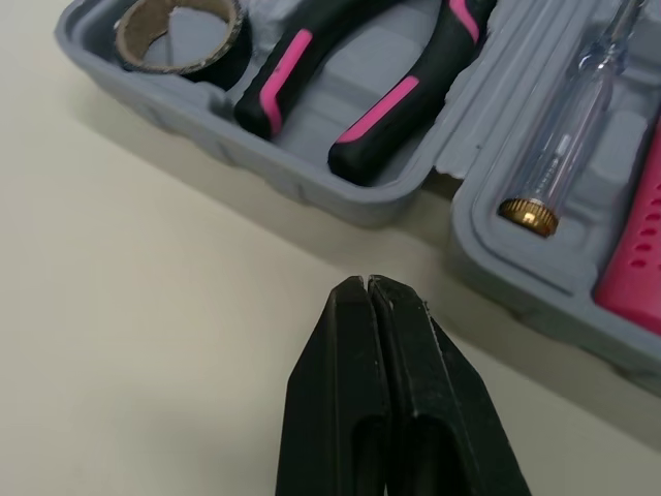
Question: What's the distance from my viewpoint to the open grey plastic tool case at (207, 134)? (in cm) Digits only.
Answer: 10.9

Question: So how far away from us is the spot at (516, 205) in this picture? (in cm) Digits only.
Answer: 9.7

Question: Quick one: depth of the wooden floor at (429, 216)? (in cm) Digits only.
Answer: no wooden floor visible

